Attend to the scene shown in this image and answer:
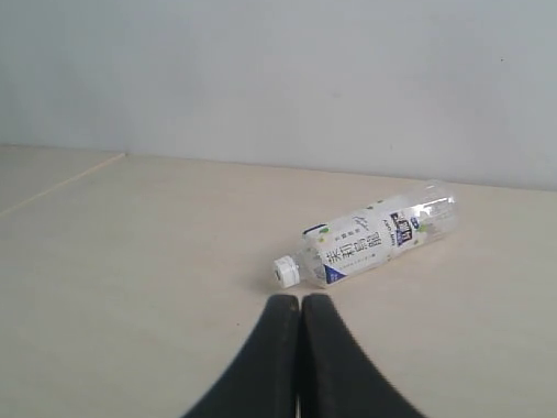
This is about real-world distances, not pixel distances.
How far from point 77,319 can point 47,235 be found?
0.836ft

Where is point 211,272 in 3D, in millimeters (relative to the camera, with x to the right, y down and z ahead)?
(-79, 74, 647)

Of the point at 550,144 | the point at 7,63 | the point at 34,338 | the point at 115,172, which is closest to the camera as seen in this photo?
the point at 34,338

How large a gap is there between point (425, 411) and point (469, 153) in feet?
1.358

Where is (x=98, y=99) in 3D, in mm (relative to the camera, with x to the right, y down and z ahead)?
(-356, -217, 1079)

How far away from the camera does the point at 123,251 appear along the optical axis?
0.734 meters

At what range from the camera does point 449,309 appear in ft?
1.668

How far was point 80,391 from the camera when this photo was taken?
50.4 centimetres

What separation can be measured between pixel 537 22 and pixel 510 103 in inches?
4.04

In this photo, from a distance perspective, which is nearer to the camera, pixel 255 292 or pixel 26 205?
pixel 255 292

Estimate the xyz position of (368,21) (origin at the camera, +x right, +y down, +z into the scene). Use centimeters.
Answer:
(11.9, -24.8, 70.3)

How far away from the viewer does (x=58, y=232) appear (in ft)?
2.701

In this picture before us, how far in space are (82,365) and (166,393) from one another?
105 millimetres

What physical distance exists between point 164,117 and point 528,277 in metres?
0.704

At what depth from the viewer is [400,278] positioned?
0.566 m

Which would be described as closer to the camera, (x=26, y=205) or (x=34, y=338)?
(x=34, y=338)

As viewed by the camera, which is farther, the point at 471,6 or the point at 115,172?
the point at 115,172

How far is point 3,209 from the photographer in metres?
0.946

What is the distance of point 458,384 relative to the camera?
1.407ft

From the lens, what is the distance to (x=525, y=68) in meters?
0.630

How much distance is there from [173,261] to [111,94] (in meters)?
0.499

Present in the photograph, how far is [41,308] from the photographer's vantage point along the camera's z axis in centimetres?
64.2

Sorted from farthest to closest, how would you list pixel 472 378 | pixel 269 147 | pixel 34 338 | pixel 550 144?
1. pixel 269 147
2. pixel 550 144
3. pixel 34 338
4. pixel 472 378
